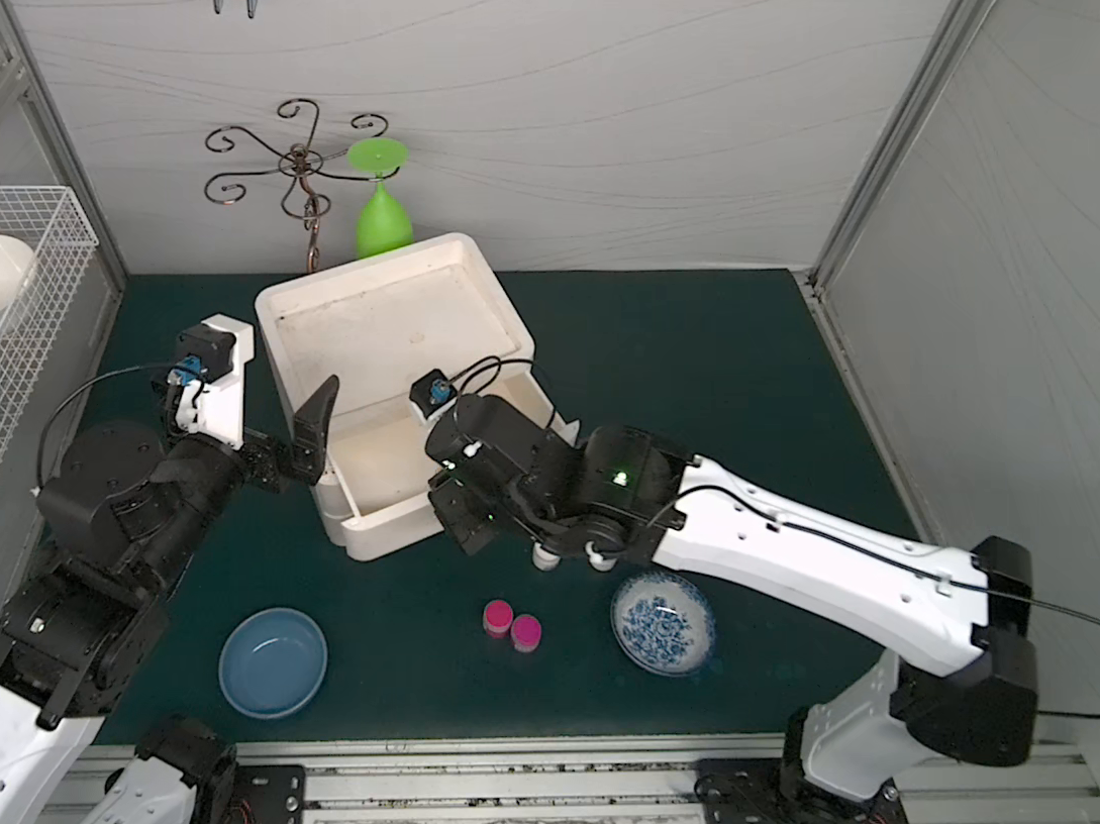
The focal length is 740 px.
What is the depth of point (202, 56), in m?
0.971
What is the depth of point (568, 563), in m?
0.913
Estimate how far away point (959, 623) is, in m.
0.417
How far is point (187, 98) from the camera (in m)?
1.008
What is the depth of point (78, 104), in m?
1.012
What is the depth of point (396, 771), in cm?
77.7
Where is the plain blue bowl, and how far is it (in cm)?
(273, 662), 82.1 cm
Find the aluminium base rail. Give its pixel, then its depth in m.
(348, 799), 0.759 m
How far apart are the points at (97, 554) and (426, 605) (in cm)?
48.4
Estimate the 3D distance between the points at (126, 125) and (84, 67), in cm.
8.6
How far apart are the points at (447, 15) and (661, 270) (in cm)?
55.1
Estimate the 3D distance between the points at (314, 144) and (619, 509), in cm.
67.7
